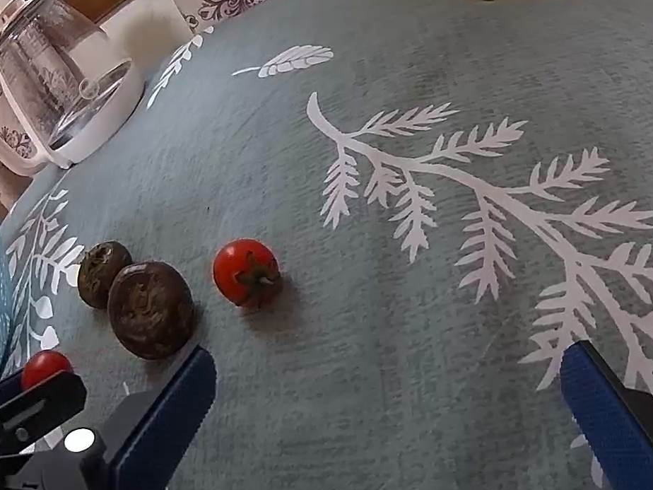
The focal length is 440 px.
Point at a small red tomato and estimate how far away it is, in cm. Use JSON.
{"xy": [247, 275], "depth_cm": 15.8}
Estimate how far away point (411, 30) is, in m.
0.27
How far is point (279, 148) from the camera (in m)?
0.24
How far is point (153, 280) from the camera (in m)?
0.17
